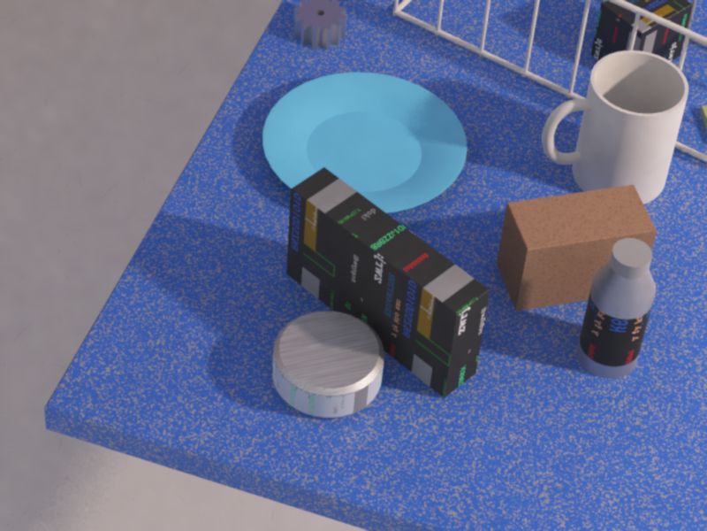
The range from the camera to point (x=389, y=168) is 1.62 m.
The camera sees the box at (x=386, y=280) at a depth of 1.43 m.
The distance from the camera to the plate at (x=368, y=137) is 1.64 m.
Measured from the camera, the can at (x=328, y=364) is 1.42 m away.
